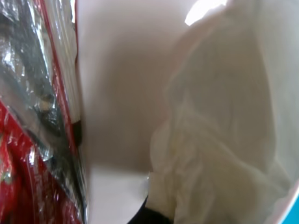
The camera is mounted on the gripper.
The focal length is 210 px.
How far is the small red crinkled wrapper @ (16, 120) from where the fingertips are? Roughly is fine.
Approx. 8 centimeters.
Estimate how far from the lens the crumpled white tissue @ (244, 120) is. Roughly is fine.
Approx. 10 centimeters.
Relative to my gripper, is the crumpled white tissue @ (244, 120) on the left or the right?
Right.
